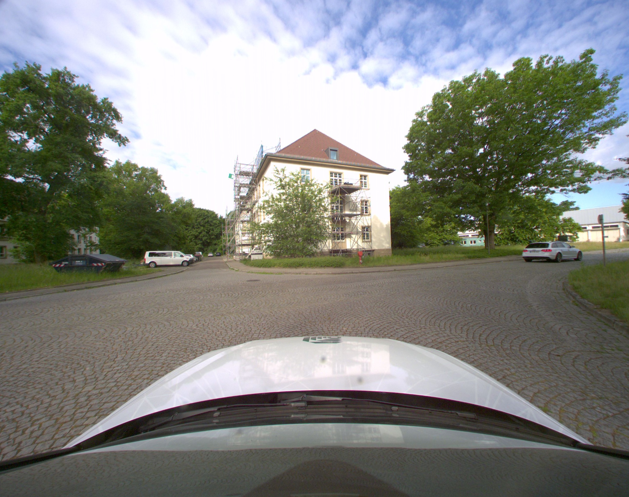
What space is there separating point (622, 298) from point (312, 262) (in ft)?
47.1

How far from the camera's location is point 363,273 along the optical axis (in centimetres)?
1403

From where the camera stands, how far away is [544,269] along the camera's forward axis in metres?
12.5

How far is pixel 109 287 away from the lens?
1193cm

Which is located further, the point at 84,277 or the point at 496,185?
the point at 496,185

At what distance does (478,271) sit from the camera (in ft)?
39.7

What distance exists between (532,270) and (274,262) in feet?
53.5

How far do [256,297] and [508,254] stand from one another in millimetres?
24992

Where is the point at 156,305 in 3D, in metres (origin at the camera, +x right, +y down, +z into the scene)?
(-4.73, 1.69, 6.86)

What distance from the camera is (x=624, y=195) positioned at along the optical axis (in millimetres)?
12292

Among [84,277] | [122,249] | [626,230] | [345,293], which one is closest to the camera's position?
[345,293]

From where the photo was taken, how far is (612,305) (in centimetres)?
481

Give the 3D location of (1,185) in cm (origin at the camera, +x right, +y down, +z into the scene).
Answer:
(-2969, -570, 2201)

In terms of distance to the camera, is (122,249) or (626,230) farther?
(626,230)

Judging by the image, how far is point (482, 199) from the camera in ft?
77.0

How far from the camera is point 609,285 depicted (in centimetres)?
624

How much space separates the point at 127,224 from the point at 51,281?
3218cm

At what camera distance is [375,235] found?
106 feet

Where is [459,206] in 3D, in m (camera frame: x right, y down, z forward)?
(13.64, -3.93, 22.82)

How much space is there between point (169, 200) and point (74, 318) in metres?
52.3

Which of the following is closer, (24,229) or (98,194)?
(24,229)

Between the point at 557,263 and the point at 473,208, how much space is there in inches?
271

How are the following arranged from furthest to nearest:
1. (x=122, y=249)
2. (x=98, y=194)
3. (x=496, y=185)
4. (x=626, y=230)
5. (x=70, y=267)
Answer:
(x=626, y=230), (x=122, y=249), (x=98, y=194), (x=496, y=185), (x=70, y=267)
